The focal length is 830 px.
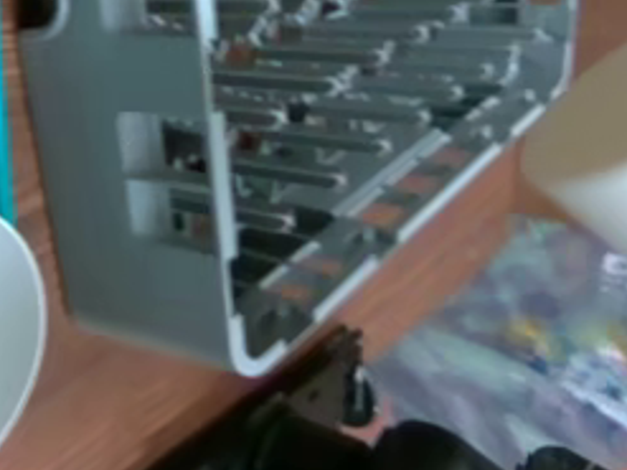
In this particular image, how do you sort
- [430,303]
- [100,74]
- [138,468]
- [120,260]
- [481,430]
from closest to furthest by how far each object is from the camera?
[100,74]
[120,260]
[138,468]
[430,303]
[481,430]

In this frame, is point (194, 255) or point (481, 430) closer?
point (194, 255)

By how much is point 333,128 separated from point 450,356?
2.117ft

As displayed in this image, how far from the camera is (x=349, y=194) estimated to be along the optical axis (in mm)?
545

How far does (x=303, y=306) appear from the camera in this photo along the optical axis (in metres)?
0.44

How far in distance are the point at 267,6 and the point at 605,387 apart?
0.75m

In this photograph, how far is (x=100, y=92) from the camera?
34.7 cm

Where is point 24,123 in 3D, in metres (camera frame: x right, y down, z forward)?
(-0.135, -0.052, 0.368)

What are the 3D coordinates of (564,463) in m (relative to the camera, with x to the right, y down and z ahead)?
(0.025, 0.024, 0.096)

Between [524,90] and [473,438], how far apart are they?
0.57m

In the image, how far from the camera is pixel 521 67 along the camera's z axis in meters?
0.74

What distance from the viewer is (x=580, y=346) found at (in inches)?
41.34

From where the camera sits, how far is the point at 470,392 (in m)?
1.14

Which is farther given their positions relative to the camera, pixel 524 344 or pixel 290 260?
pixel 524 344

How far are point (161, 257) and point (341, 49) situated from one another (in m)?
0.19

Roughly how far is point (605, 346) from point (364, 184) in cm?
58.1

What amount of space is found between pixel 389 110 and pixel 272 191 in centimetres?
9.7

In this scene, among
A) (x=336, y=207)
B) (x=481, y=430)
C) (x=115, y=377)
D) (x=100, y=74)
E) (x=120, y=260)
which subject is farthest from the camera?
(x=481, y=430)

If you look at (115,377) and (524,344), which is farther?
(524,344)

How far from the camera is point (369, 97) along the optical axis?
1.971 ft

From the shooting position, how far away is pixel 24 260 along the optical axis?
328 millimetres

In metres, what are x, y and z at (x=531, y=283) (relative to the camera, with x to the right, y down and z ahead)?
(0.247, 0.054, 1.058)

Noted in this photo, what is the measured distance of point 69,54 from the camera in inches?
13.64
